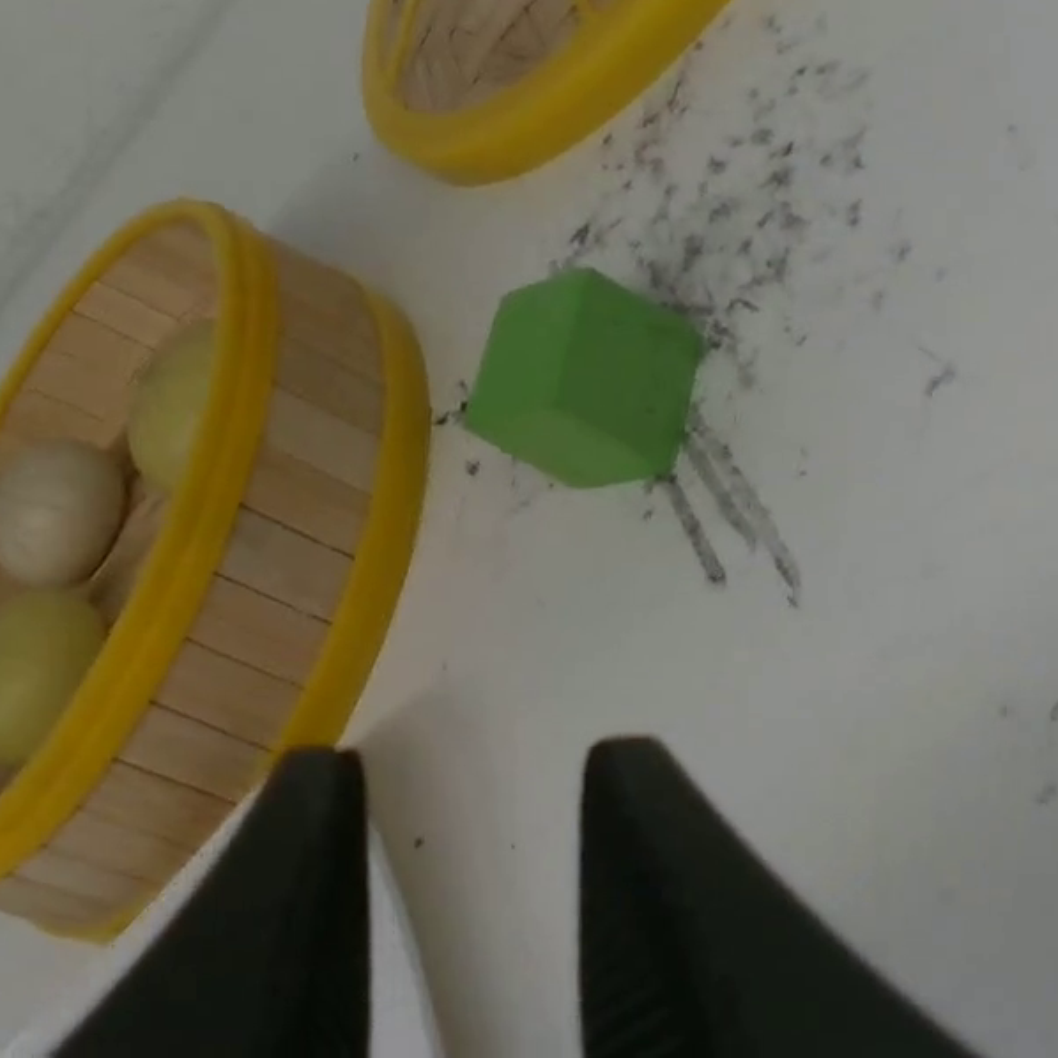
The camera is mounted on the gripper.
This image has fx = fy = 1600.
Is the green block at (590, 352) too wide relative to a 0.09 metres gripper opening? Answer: No.
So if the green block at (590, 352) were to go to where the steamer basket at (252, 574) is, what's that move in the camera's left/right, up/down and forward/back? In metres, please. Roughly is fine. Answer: 0.08 metres to the left; 0.05 metres down; 0.06 metres forward.
